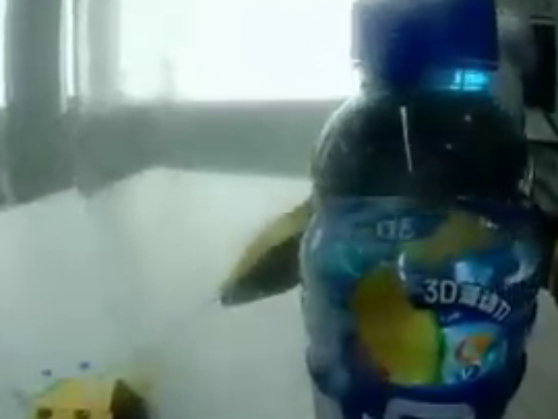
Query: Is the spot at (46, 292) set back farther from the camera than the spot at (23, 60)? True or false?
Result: false
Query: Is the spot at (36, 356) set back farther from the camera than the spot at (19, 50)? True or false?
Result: false
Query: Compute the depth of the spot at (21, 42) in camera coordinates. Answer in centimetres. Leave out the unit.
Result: 208
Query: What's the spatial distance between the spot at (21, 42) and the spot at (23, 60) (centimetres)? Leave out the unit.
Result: 12
